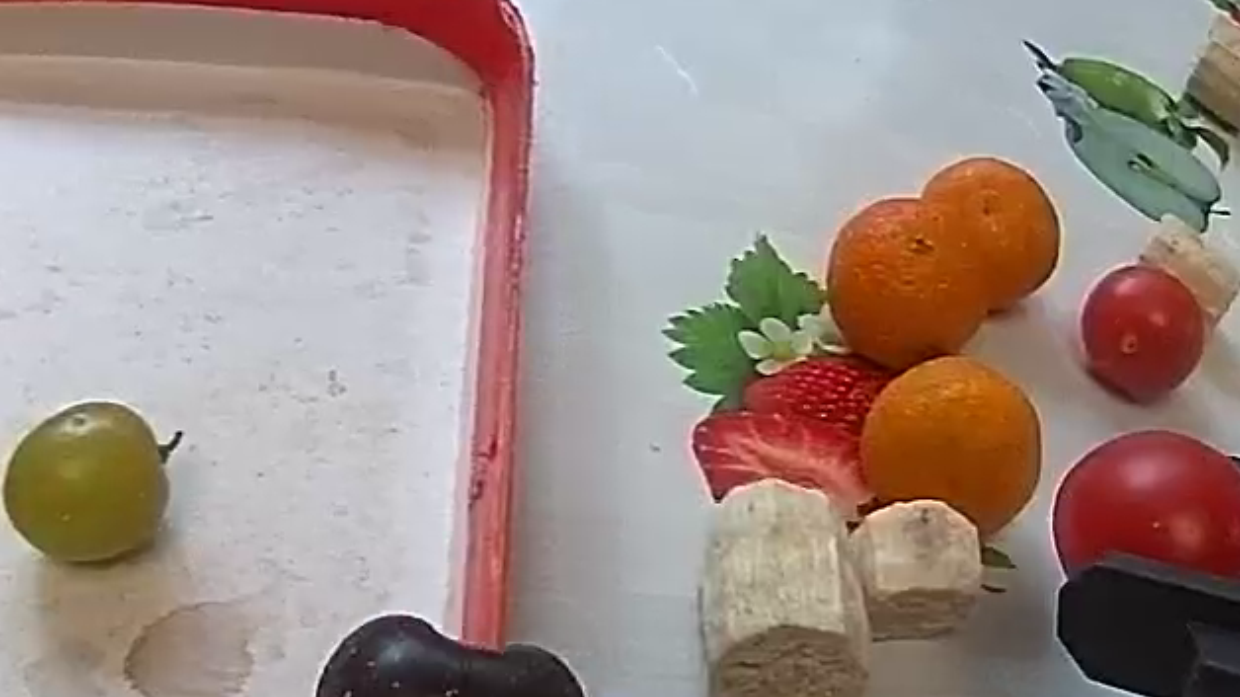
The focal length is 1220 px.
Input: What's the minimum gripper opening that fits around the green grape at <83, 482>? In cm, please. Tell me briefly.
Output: roughly 2.7 cm
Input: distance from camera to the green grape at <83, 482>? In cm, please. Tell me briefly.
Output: It's about 18.8 cm away.
